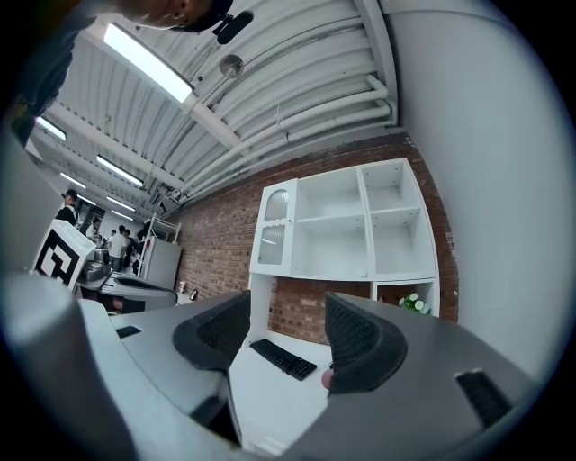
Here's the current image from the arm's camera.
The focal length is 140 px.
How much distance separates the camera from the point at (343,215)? about 68.8 centimeters
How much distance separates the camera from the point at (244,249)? about 139.2 centimeters
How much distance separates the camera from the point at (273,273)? about 75.4 centimeters
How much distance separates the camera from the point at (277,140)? about 129.9 centimeters
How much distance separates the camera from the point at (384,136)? about 102.8 centimeters
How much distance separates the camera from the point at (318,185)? about 94.2 centimeters
